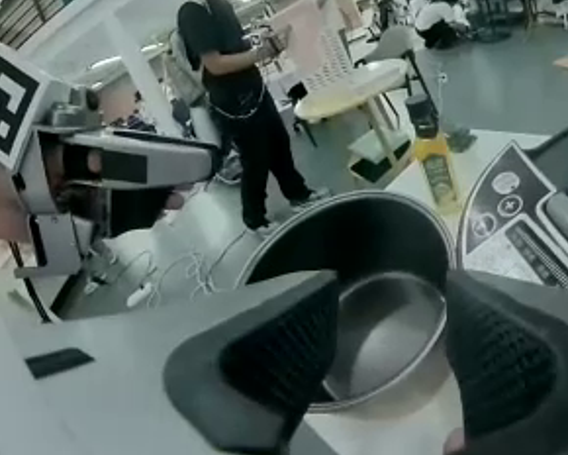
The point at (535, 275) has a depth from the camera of 0.116 m.
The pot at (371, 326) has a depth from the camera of 0.403 m.
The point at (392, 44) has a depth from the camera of 1.732 m.
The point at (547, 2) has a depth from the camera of 1.862 m.
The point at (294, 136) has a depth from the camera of 3.087 m.
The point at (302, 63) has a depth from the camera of 1.274 m.
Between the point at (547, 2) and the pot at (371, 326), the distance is 4.258 m.
